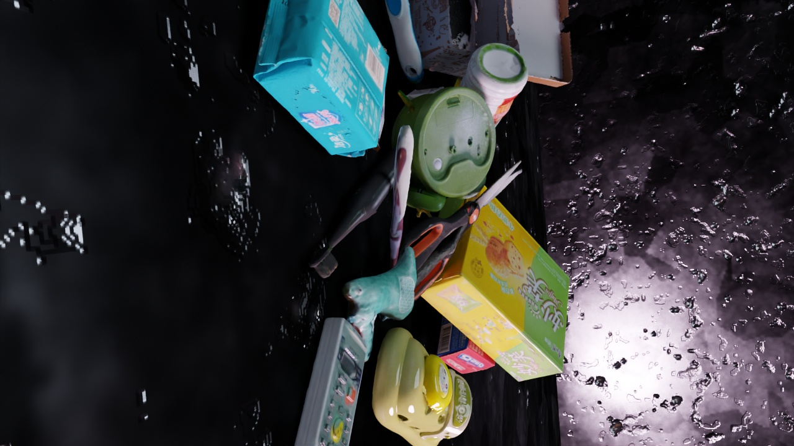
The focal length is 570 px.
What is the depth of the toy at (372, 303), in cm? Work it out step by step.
Edge pixels: (411, 247), (366, 359)
Actual size across the line of sight ≈ 10.6 cm
Size in pixels = √((411 − 366)² + (359 − 247)²) = 121 px
Depth = focal length × actual size / size in pixels = 570 × 10.6 / 121 = 49.9 cm
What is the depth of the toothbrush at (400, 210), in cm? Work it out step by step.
Edge pixels: (402, 125), (400, 319)
Actual size across the line of sight ≈ 18.0 cm
Size in pixels = √((402 − 400)² + (319 − 125)²) = 194 px
Depth = focal length × actual size / size in pixels = 570 × 18.0 / 194 = 52.9 cm
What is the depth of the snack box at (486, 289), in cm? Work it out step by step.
Edge pixels: (445, 268), (562, 371)
Actual size across the line of sight ≈ 19.9 cm
Size in pixels = √((562 − 445)² + (371 − 268)²) = 156 px
Depth = focal length × actual size / size in pixels = 570 × 19.9 / 156 = 72.7 cm
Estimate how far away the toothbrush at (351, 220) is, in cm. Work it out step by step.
Edge pixels: (395, 153), (316, 272)
Actual size across the line of sight ≈ 12.4 cm
Size in pixels = √((395 − 316)² + (272 − 153)²) = 143 px
Depth = focal length × actual size / size in pixels = 570 × 12.4 / 143 = 49.4 cm
